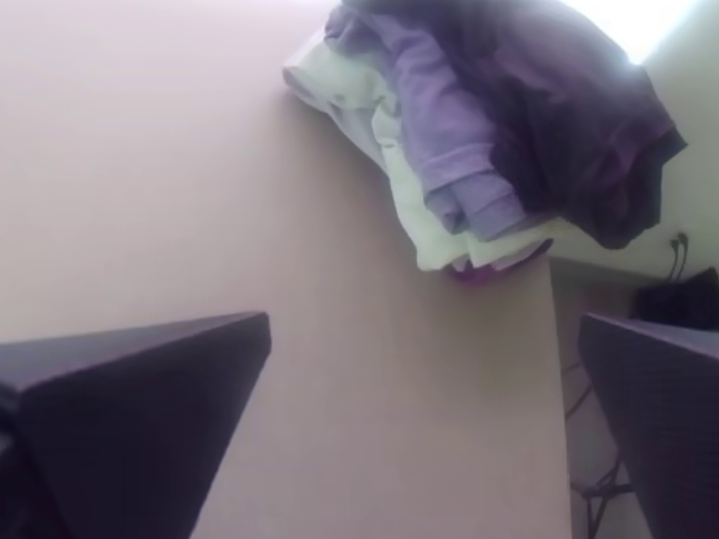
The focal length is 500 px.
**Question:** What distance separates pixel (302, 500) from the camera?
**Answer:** 32.2 centimetres

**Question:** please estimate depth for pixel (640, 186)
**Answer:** 31.7 centimetres

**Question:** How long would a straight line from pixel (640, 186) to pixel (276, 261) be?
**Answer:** 28.3 centimetres

